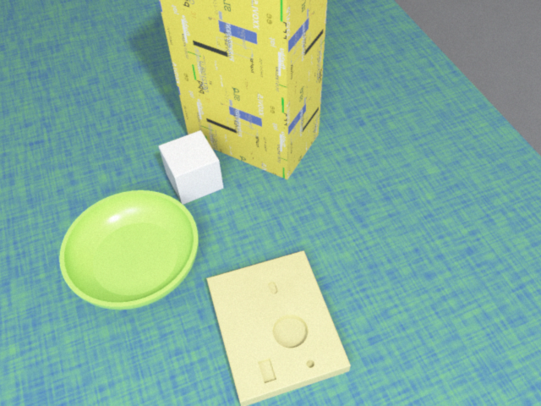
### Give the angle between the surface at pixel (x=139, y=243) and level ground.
0 deg

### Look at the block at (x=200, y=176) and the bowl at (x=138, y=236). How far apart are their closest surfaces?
0.4 in

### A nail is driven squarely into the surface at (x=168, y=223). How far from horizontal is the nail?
58 deg

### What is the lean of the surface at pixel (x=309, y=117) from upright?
0 deg

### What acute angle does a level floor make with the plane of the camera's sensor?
36 deg

